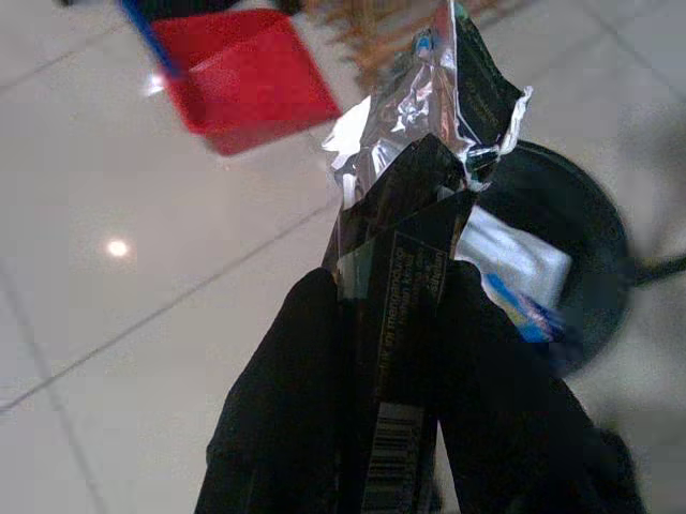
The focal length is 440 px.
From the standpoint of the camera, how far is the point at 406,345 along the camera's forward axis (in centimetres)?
7.5

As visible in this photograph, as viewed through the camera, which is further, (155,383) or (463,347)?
(155,383)

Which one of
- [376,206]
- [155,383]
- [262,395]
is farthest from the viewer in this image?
[155,383]

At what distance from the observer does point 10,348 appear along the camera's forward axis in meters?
0.66

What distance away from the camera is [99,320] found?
0.67 m

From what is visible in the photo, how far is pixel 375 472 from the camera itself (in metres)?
0.07

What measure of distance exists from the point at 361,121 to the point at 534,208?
466mm

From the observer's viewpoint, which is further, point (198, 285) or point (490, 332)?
point (198, 285)

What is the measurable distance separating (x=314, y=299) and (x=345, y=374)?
1.4cm

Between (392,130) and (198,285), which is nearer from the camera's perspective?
(392,130)

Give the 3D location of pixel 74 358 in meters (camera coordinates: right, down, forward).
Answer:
(-0.411, 0.153, 0.654)

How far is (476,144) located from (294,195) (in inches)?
24.91

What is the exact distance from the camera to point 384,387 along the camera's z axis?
0.241ft

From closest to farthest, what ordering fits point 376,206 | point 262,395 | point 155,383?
point 262,395 → point 376,206 → point 155,383

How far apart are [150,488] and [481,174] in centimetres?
68.4

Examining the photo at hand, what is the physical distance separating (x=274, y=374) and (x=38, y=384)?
75.6 centimetres

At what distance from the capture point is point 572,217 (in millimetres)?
478

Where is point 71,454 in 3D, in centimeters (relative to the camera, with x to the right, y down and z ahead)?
(-39.2, 28.2, 61.7)

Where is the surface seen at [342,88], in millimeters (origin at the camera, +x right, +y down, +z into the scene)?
(-8, -285, 737)

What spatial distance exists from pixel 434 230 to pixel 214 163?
70.3 centimetres

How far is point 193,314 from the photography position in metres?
0.66

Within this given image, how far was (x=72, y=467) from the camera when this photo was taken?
0.61 meters

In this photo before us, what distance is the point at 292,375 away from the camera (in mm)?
64
